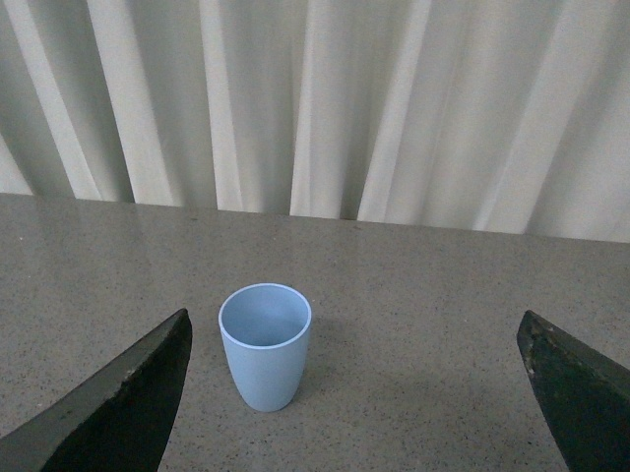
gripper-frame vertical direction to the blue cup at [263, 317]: Down
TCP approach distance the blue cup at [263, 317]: 21.8 centimetres
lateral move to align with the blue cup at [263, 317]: Left 5.8 centimetres
